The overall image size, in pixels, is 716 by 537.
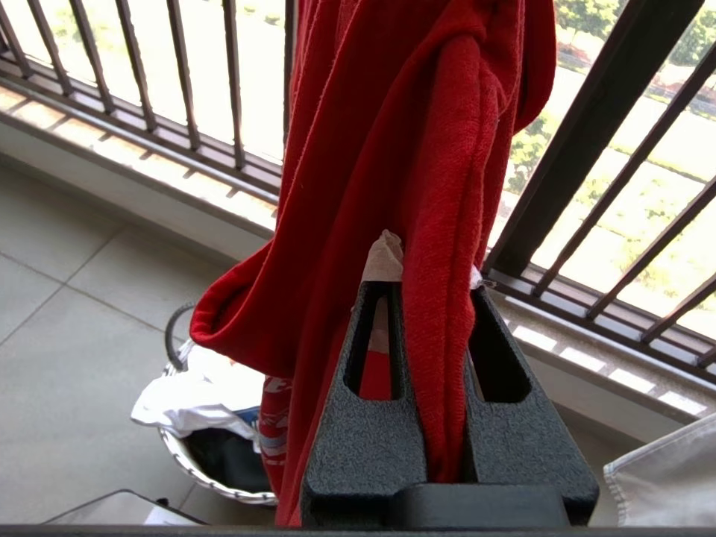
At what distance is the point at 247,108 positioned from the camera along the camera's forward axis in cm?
111.6

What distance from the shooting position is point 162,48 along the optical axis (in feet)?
3.601

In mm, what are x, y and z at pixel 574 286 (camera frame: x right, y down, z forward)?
(482, 39, 1055)

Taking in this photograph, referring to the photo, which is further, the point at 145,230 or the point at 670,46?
the point at 145,230

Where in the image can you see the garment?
(412, 148)

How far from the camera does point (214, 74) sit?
1.093 metres

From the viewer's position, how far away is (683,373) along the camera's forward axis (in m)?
1.003

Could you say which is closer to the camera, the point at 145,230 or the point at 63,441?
the point at 63,441

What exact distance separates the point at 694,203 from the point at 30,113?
60.98 inches

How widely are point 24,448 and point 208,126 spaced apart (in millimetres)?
832

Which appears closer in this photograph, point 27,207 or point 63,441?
point 63,441

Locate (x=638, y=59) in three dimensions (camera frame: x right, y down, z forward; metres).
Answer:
(0.412, -0.307, 0.691)

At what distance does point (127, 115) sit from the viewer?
4.143ft

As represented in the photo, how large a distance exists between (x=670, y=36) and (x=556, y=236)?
422mm

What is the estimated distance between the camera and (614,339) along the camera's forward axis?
103.4 centimetres

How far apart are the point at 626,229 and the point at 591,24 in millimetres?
398

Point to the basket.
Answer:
(196, 459)

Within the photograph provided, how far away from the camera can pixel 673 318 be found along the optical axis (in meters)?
0.972

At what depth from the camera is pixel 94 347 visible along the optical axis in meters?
1.213
